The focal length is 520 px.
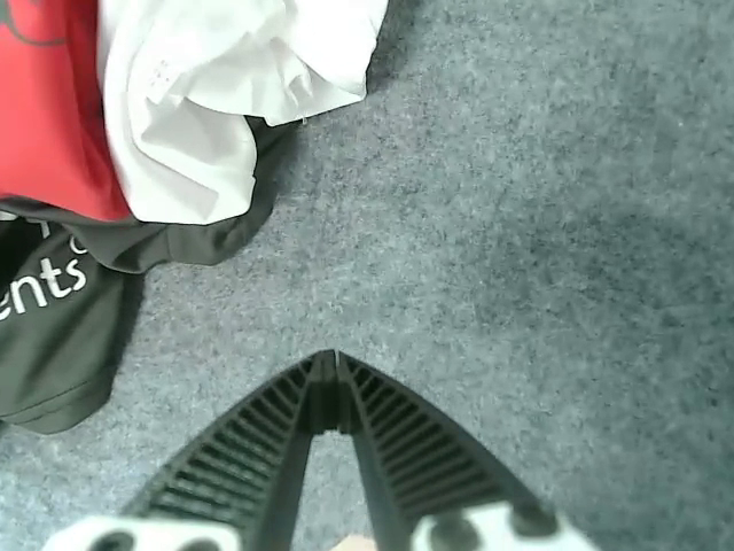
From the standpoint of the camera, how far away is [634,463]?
0.213m

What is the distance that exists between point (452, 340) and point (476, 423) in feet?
0.118

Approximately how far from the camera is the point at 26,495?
9.89 inches

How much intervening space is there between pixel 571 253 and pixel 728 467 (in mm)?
106

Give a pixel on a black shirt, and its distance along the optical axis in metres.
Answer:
(59, 323), 0.222 metres

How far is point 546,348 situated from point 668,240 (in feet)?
0.219

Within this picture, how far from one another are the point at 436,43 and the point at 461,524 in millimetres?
211

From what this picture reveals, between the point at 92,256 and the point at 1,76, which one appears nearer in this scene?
the point at 1,76

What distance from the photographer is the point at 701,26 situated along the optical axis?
0.712 ft

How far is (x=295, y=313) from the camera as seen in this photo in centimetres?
23.6

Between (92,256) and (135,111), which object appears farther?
(92,256)

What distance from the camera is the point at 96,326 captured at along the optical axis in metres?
0.231

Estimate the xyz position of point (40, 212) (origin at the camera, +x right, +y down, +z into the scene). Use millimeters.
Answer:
(-128, -25, 204)

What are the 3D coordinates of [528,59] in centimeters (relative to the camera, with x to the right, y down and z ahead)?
(7.1, -9.5, 22.6)

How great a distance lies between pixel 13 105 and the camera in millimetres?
146

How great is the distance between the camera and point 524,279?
223 millimetres

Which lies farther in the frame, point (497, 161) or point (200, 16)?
point (497, 161)

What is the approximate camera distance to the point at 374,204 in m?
0.233
